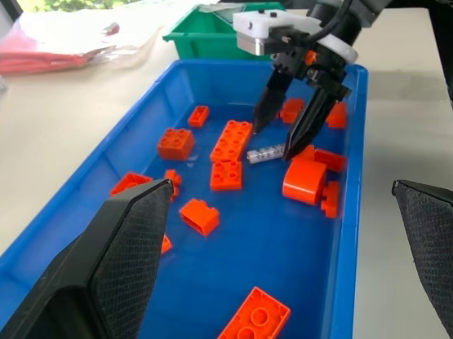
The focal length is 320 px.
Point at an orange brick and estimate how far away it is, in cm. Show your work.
Pixel: (176, 143)
Edges: (157, 144), (193, 144)
Apparent span = 193 - 157 = 36 px
Real span: about 3.7 cm
Depth = focal length * real span / apparent span = 320 * 3.7 / 36 = 32.9 cm
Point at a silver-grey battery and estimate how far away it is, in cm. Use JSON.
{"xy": [271, 152], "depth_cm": 31.8}
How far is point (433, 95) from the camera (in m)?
0.39
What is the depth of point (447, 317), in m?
0.07
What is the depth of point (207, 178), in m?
0.31
